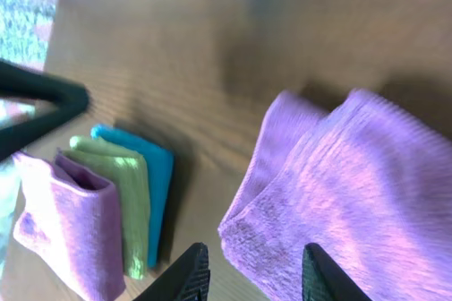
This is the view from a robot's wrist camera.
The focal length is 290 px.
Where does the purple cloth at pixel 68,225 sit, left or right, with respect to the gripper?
left
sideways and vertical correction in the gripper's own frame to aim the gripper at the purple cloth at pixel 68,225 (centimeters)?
left 15.6 centimeters; down 8.1 centimeters
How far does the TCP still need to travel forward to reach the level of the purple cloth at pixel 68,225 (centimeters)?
12.4 centimeters
